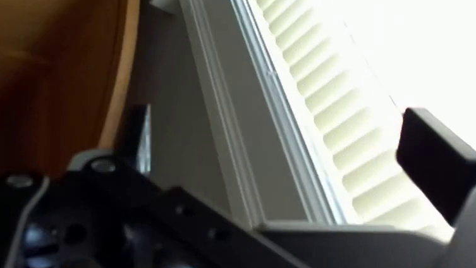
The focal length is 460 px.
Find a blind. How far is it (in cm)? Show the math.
Location: (351, 118)
Opposite edges: (291, 104), (366, 66)
Size in pixels = √((366 − 291)² + (104 − 66)²) = 84 px
Physical size ≈ 7.8 cm
Distance = focal length × physical size ÷ size in pixels = 460 × 7.8 ÷ 84 = 42.7 cm
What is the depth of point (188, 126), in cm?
58.4
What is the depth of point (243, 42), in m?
0.518
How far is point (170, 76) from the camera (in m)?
0.648
